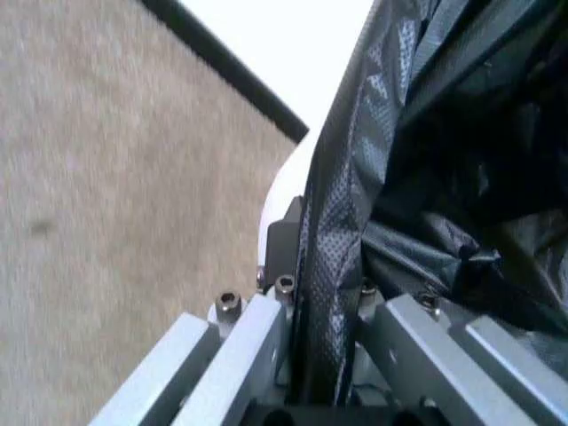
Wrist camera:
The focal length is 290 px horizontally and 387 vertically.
From the viewpoint of this photo, the surface at [59, 51] is 15.1 inches away.
From the viewpoint of this photo, the surface at [28, 331] is 12.5 inches away.
From the viewpoint of this photo, the surface at [250, 248] is 21.9 inches away.
From the viewpoint of this photo, the surface at [166, 131] is 18.6 inches away.
From the viewpoint of this photo, the surface at [111, 36] is 17.0 inches away.
